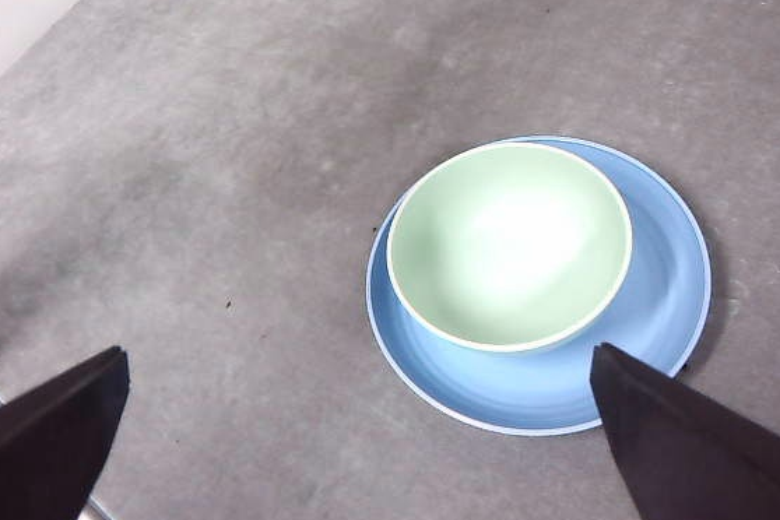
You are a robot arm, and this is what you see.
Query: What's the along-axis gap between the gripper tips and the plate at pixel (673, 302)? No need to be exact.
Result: roughly 217 millimeters
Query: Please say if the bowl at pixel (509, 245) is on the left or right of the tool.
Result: right
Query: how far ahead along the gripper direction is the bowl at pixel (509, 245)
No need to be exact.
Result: roughly 283 millimeters
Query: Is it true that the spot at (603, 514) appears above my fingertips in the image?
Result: no
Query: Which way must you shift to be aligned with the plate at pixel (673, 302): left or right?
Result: right
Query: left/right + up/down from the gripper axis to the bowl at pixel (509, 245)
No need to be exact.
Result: right: 101 millimeters, down: 100 millimeters
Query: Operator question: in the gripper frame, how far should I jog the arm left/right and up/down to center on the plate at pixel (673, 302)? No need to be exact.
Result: right: 180 millimeters, down: 107 millimeters
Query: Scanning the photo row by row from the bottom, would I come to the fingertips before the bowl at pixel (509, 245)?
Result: yes
